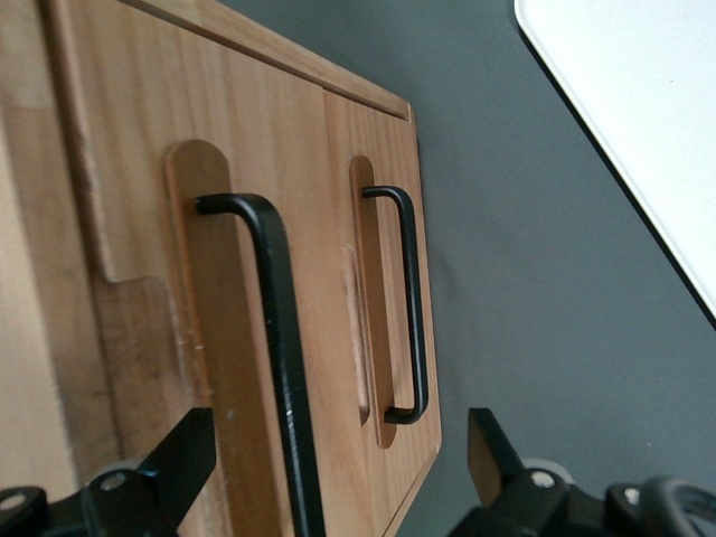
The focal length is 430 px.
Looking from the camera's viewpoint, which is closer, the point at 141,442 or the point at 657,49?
the point at 141,442

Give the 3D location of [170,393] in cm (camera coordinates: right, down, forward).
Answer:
(-6.7, 4.3, 14.9)

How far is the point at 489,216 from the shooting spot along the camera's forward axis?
0.385 meters

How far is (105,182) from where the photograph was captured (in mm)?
132

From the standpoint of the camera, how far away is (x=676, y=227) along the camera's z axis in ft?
1.063

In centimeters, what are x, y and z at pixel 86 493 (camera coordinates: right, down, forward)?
(-6.1, 4.9, 9.4)

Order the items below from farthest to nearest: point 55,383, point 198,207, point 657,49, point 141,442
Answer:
point 657,49 → point 198,207 → point 141,442 → point 55,383

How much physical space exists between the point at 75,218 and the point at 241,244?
66mm

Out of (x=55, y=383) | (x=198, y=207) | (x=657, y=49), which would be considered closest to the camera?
(x=55, y=383)

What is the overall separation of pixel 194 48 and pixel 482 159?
0.894 ft

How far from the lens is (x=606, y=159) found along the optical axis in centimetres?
33.7

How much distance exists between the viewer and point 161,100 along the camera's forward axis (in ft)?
0.499

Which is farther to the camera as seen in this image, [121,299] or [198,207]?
[198,207]

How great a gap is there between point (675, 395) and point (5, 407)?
1.383 ft

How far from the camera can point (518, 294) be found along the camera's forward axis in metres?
0.384

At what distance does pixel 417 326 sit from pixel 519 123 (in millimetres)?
195

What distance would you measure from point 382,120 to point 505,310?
0.200 m

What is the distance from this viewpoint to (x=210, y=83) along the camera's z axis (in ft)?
0.572

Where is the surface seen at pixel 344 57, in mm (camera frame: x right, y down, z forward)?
(-19, -207, 419)

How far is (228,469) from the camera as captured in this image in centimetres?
16.8

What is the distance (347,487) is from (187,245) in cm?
18.4

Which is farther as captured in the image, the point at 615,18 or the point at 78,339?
the point at 615,18

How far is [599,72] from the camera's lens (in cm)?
32.9
